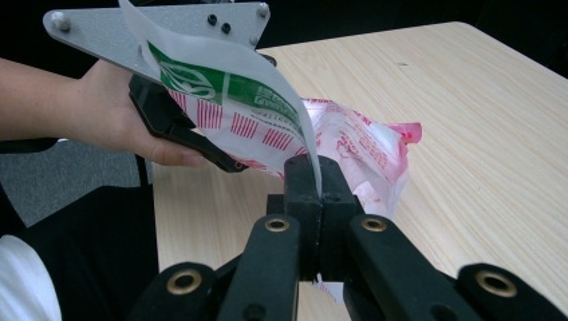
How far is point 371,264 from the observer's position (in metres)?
0.06

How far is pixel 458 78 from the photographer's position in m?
0.43

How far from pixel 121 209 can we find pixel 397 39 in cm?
51.9

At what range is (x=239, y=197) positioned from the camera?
0.28 meters

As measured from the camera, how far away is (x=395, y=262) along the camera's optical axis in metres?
0.06

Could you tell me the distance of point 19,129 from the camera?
228 millimetres

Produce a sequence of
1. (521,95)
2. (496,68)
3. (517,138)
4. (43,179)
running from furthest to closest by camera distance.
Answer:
(43,179)
(496,68)
(521,95)
(517,138)

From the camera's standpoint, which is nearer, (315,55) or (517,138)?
(517,138)

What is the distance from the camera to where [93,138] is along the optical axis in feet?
0.69

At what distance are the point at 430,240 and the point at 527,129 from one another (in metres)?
0.23

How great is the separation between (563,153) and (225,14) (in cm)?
40.3

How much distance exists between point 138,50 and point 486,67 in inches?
20.35

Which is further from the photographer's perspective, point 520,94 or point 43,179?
point 43,179

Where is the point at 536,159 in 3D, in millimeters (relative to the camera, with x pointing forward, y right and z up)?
(324, 284, 0)

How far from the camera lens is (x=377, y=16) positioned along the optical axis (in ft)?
4.26

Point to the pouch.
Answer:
(362, 143)

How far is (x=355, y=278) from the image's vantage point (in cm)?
7.3

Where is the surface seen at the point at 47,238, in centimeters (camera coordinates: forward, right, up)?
(33.9, -27.7, -9.2)
